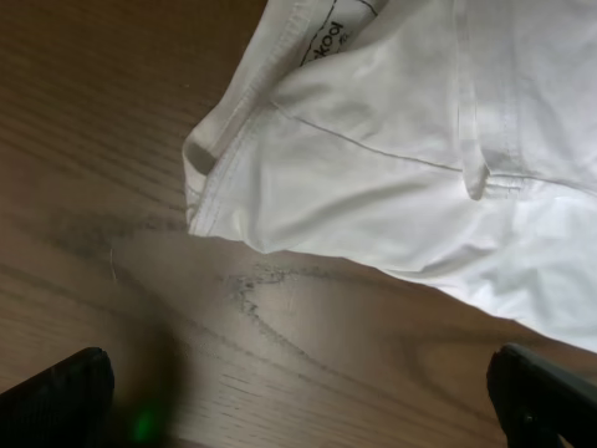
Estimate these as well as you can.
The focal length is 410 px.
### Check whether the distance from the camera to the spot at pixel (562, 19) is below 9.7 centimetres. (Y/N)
N

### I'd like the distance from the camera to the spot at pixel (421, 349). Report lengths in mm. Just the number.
256

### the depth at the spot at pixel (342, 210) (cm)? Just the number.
20.7

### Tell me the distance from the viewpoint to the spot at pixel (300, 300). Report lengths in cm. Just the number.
24.4

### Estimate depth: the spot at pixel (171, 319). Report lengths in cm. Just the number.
24.8

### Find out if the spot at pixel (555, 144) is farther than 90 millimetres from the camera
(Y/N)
Y

